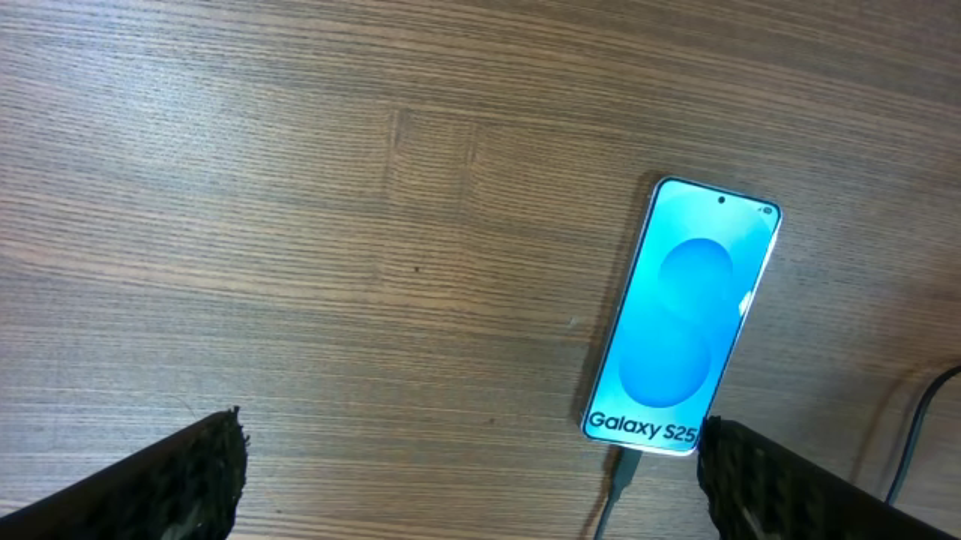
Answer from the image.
how far is the hand from the phone at x=709, y=233 at the finger tips
Use m.
0.195 meters

